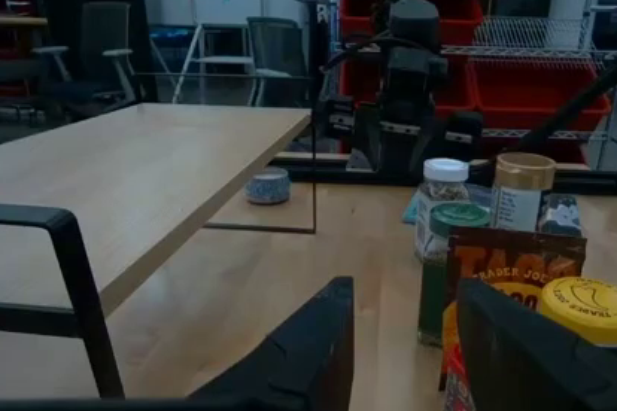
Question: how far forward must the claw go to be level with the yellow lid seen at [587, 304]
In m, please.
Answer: 0.113 metres from the fingertips.

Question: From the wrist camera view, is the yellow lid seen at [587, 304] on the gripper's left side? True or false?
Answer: false

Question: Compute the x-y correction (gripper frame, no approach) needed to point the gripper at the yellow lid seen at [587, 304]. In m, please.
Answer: You'd move 0.099 metres right and 0.067 metres down.

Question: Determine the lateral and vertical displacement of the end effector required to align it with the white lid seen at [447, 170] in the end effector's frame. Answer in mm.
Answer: Move 66 millimetres right and 62 millimetres down.

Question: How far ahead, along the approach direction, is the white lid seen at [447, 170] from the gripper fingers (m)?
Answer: The white lid seen at [447, 170]: 0.360 metres.

